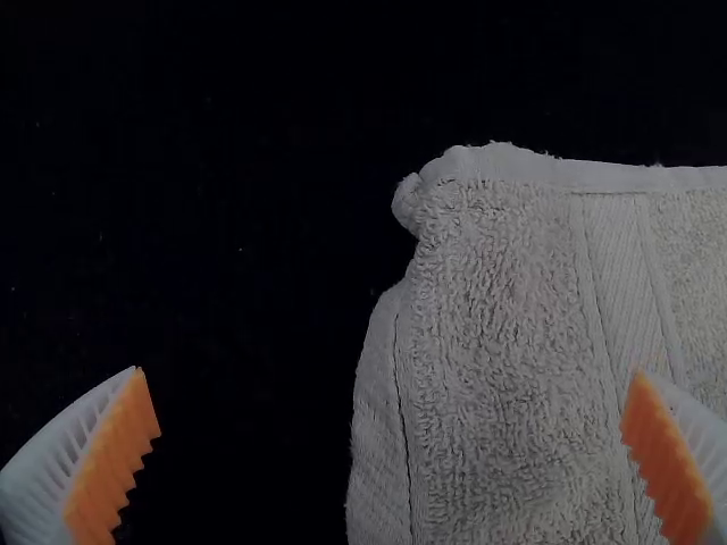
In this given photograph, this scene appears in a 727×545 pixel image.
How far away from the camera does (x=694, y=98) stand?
0.178m

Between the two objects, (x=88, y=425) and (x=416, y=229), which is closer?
(x=88, y=425)

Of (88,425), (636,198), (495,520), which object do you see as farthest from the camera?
(636,198)

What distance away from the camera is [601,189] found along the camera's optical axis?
15.4 centimetres

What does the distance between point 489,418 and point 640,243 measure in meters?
0.063

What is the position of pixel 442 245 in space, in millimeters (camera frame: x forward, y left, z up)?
(130, -10, 8)

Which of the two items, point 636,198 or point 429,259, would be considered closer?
point 429,259

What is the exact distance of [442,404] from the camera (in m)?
0.126

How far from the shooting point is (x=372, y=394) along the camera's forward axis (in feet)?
0.422

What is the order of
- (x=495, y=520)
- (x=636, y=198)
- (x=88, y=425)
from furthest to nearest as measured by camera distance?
(x=636, y=198)
(x=495, y=520)
(x=88, y=425)

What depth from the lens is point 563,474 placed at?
0.421 feet

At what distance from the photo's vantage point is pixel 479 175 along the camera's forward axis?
135 mm

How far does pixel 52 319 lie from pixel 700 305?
16.4 centimetres

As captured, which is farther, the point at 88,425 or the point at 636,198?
the point at 636,198

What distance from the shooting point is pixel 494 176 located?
0.136 m

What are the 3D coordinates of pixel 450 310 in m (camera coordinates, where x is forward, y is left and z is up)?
(0.129, -0.011, -0.006)

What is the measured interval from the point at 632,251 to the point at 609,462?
5.4 centimetres

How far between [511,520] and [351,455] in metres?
0.037

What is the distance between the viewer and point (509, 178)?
0.451 feet

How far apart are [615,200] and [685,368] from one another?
4.8 centimetres

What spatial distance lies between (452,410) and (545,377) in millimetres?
23

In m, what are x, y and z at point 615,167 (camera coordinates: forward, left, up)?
(0.158, -0.059, 0.032)

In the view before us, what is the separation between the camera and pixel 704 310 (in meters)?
0.147
